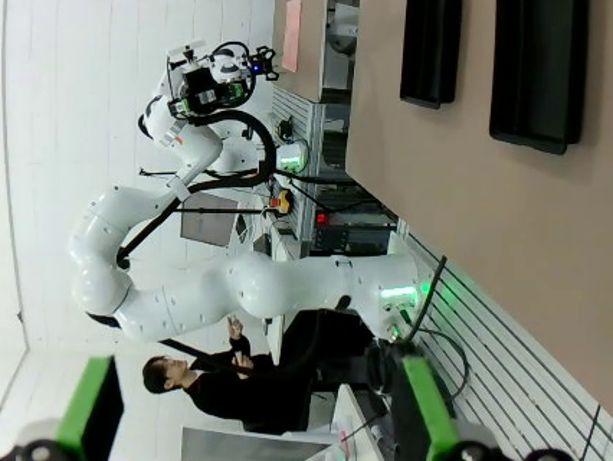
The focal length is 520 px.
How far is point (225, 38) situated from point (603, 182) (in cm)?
323.5

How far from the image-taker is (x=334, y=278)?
1.053 metres

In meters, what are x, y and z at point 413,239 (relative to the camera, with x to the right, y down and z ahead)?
(0.234, 0.021, 1.110)

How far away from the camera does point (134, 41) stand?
311.9 cm

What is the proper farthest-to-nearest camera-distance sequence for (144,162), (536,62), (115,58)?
(144,162), (115,58), (536,62)

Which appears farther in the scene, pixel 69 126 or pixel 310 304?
pixel 69 126

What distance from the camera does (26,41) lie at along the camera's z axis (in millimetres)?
2896

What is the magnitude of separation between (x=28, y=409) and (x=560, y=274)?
3241 mm

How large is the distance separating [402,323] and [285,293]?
266 millimetres

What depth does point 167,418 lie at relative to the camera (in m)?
3.298

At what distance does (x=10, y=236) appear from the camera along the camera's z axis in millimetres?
3183

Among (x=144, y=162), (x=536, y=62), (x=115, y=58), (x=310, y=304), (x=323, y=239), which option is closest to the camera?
(x=536, y=62)

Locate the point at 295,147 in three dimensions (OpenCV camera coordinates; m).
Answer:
(-0.042, -0.345, 2.138)

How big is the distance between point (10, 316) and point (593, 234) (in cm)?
381.9

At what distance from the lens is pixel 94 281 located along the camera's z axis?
95.7 cm

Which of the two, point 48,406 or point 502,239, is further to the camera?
point 48,406

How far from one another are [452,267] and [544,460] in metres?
0.891

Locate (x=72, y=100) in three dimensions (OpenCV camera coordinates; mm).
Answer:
(-1535, -869, 3094)

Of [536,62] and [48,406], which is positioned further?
[48,406]

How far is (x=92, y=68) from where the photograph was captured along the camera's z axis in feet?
10.107

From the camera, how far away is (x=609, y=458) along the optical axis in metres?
0.522

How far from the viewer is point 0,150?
3017 mm

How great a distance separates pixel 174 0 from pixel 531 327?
10.723ft
